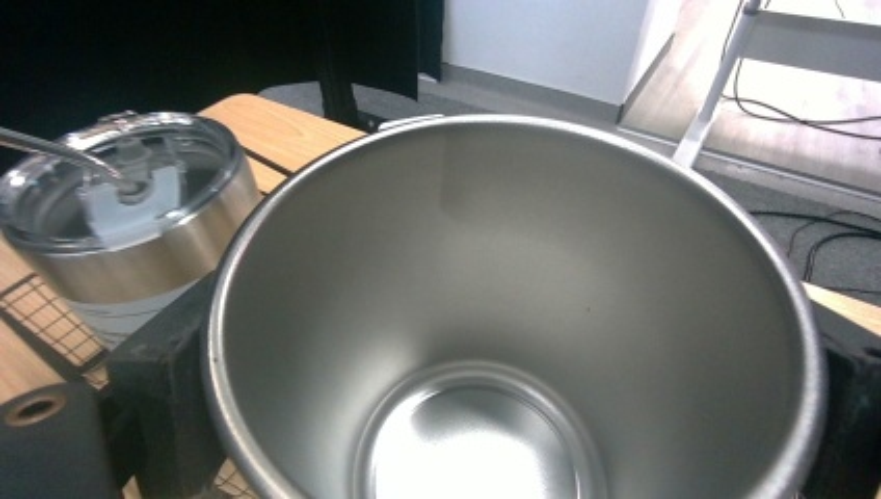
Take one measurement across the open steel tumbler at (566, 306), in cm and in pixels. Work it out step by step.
True size ≈ 8.6 cm
Edges: (210, 306), (809, 306)
Apparent size = 809 − 210 = 599 px
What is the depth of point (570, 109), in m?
1.740
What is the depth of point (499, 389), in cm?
12.1
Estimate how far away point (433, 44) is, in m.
1.829
